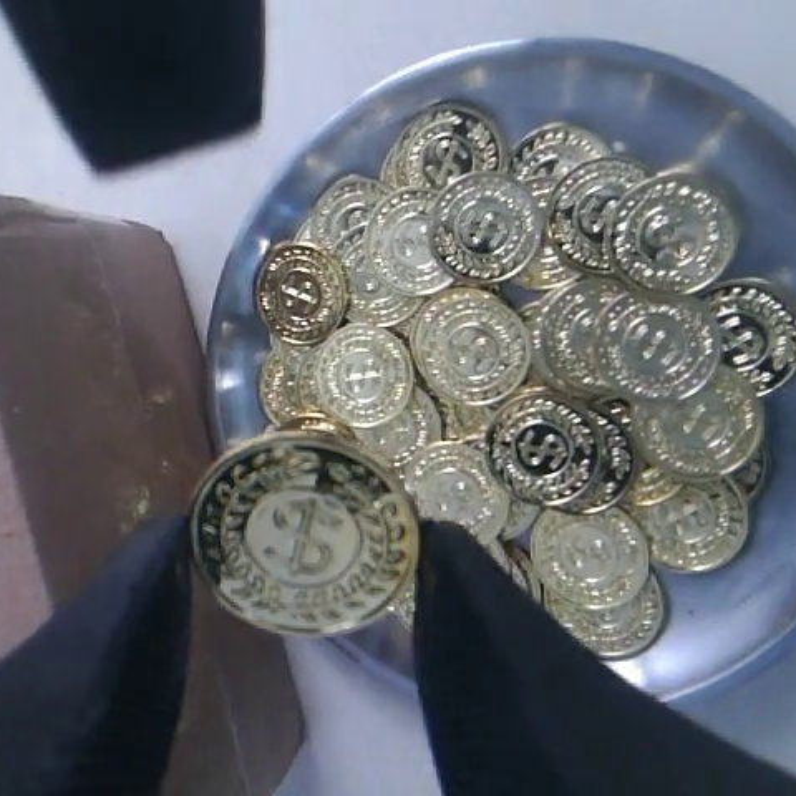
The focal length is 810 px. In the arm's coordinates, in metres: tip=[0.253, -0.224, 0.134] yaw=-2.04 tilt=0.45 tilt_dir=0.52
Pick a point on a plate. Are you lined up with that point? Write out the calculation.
Plate: at (674, 115)
Going straight down, the gripper lands at: (315, 579)
Gap right in the image ≈ 0.048 m
Gap up in the image ≈ 0.088 m
Image right, in the arm's axes = (cos(yaw), sin(yaw)) = (cos(-2.04), sin(-2.04)) = (-0.452, -0.892)
Image up, in the arm's axes = (-sin(yaw), cos(yaw)) = (0.892, -0.452)
Move = gap right × image right + gap up × image up = 0.048 × (-0.452, -0.892) + 0.088 × (0.892, -0.452) = (0.057, -0.083) m
Goal = tip + move = (0.253, -0.224) + (0.057, -0.083) = (0.310, -0.307) m
Distance to move = √(0.057² + (-0.083)²) = 0.101 m
Lined up (within 0.02 m)? 0.101 ≥ 0.02, so no
